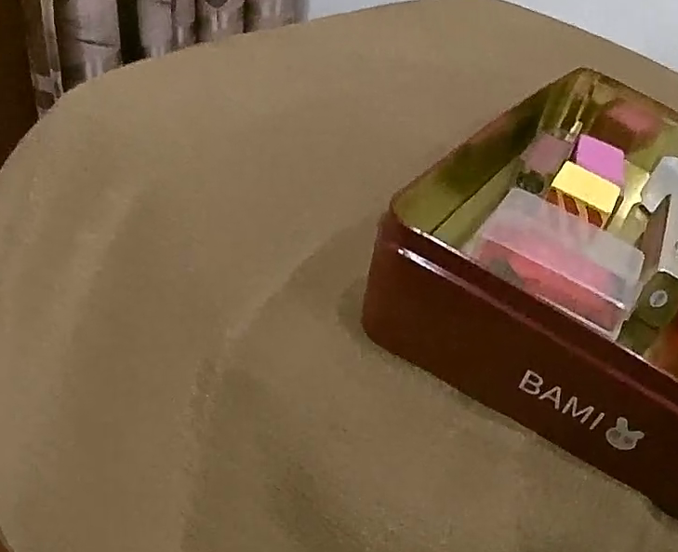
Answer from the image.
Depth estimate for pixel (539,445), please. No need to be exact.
17 cm.
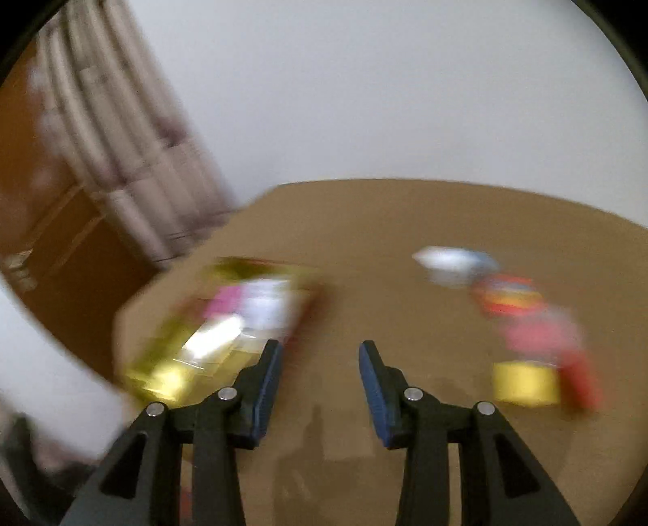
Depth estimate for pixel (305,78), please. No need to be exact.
39 cm.
